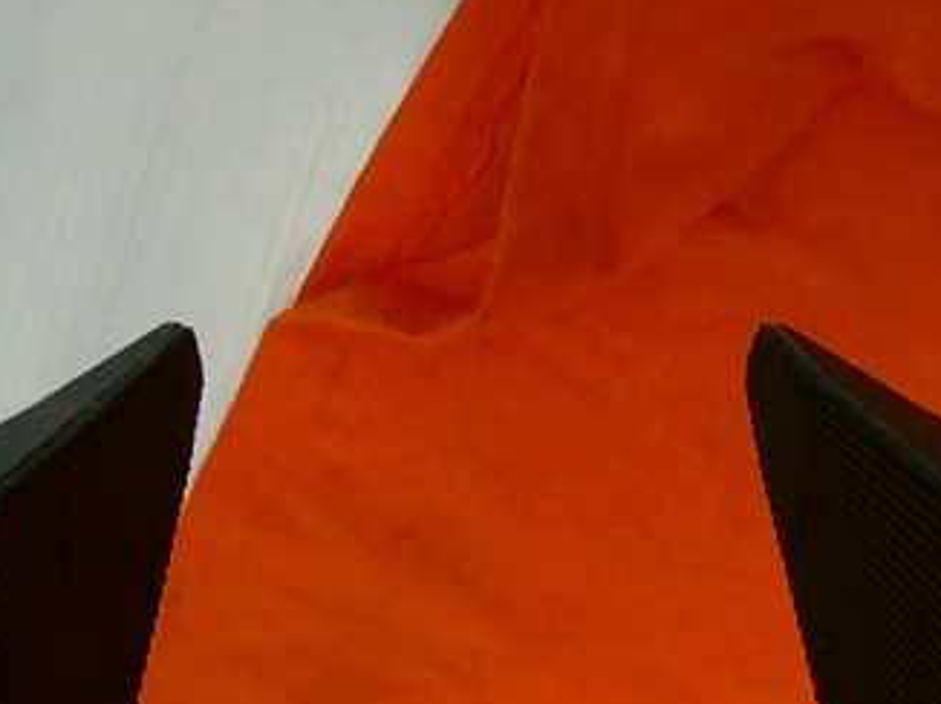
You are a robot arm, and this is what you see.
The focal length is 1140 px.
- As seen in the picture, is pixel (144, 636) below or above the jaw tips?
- Below.
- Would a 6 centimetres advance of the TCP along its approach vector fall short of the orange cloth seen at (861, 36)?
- Yes.
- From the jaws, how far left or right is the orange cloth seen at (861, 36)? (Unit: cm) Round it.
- 8 centimetres to the right.
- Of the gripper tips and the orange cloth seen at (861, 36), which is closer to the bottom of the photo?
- The gripper tips.
